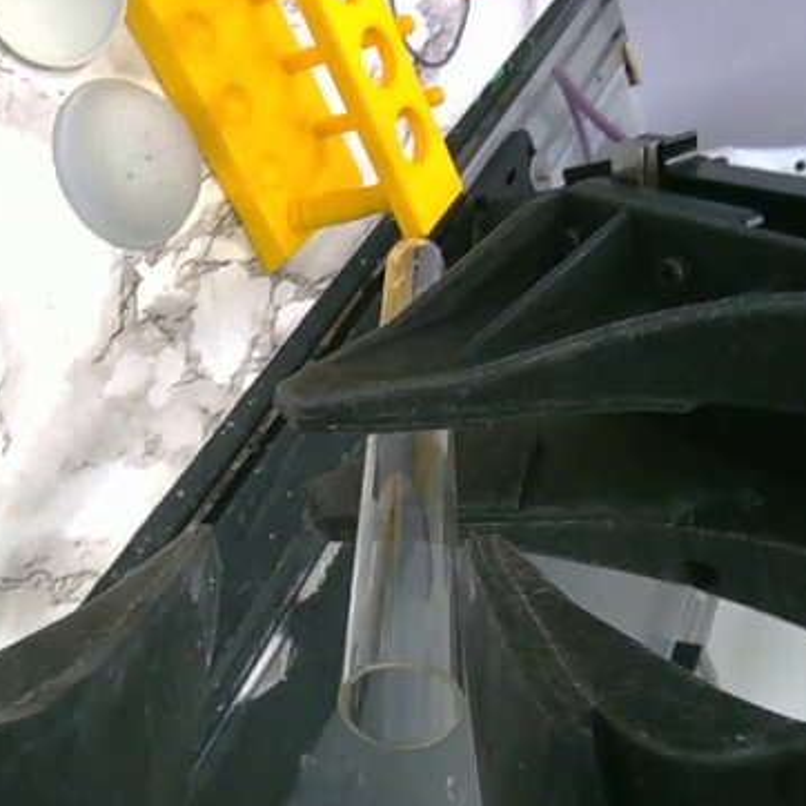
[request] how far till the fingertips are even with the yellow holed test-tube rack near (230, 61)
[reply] 278 millimeters
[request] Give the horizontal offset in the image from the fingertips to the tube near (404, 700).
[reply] right 9 millimeters
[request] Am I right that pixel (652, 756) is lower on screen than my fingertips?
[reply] yes
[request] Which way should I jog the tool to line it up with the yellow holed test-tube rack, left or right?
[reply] left
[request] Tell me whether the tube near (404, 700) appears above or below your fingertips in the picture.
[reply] below
